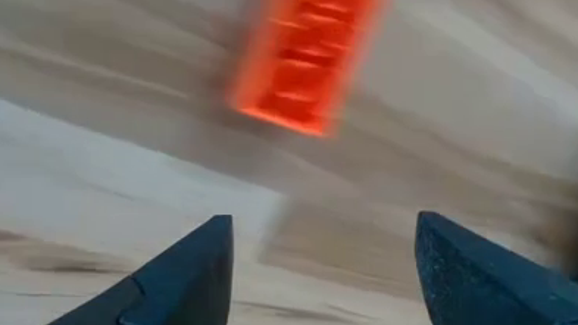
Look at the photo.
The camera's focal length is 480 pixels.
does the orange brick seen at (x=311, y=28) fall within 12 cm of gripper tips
yes
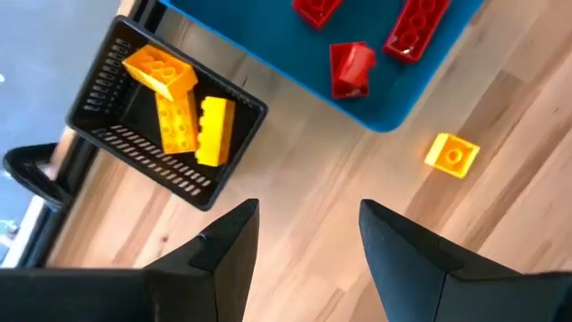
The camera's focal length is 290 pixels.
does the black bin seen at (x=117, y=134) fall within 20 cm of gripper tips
no
